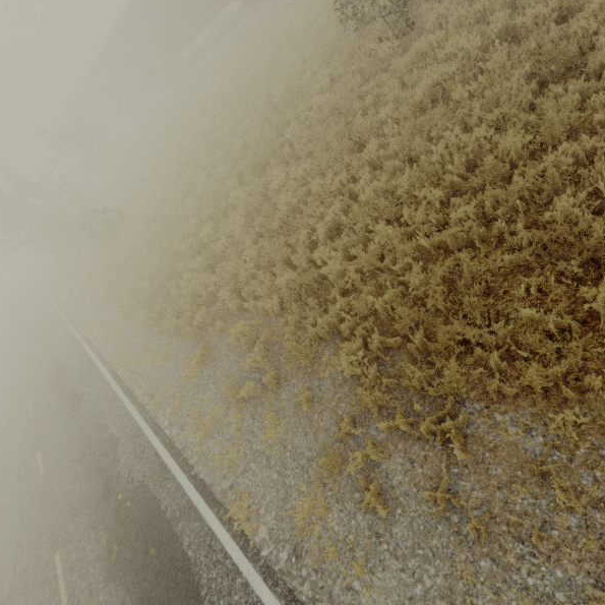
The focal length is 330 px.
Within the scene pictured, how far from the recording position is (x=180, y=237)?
12228 mm

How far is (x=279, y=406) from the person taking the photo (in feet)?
19.2

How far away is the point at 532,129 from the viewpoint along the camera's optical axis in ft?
17.4

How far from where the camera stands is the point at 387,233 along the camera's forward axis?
579cm

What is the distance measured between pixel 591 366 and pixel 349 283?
141 inches

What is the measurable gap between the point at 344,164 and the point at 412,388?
226 inches

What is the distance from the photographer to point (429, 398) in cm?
441

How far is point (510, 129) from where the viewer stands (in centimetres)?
529

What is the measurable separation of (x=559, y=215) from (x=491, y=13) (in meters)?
5.36

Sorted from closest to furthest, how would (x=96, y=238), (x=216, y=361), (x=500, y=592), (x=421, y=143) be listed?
(x=500, y=592)
(x=421, y=143)
(x=216, y=361)
(x=96, y=238)

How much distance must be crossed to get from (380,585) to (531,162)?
20.4 ft

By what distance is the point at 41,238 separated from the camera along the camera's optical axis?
2265 cm

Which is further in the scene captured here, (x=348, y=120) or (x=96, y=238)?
(x=96, y=238)

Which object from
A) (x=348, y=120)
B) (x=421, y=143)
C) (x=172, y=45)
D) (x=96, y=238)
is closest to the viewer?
(x=421, y=143)

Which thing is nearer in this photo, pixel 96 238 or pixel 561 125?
pixel 561 125

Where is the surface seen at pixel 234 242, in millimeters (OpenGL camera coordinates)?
(-2102, 1859, -10173)

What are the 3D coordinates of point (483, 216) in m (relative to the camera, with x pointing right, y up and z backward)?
(2.92, 1.39, -5.17)

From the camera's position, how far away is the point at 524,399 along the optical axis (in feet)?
12.4

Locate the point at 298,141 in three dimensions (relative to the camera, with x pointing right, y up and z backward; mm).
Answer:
(-116, 5046, -10259)

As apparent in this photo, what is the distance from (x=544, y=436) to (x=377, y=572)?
255 centimetres

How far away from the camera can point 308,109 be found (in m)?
10.6
